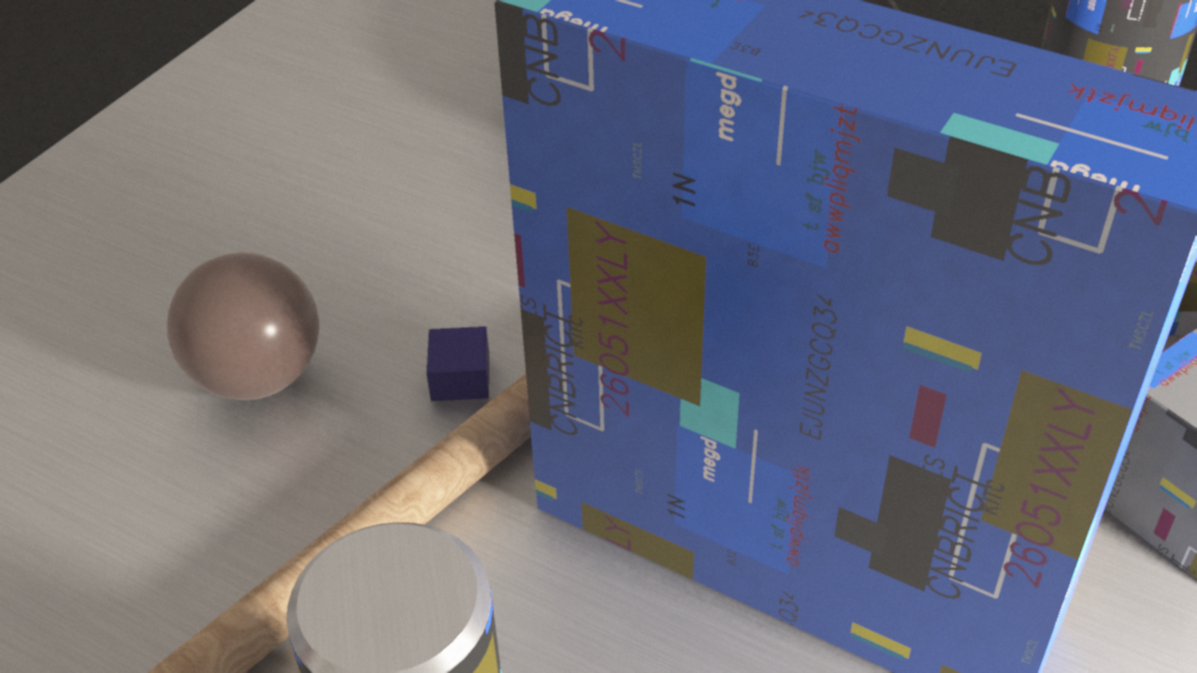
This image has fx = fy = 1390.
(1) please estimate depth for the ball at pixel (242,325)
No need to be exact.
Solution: roughly 632 mm
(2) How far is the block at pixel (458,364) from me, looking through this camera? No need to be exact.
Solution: roughly 664 mm
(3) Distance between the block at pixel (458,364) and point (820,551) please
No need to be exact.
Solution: roughly 210 mm
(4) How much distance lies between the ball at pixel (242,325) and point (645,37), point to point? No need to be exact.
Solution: roughly 283 mm
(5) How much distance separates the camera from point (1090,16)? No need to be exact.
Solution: roughly 723 mm
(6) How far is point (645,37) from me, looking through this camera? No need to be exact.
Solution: roughly 428 mm
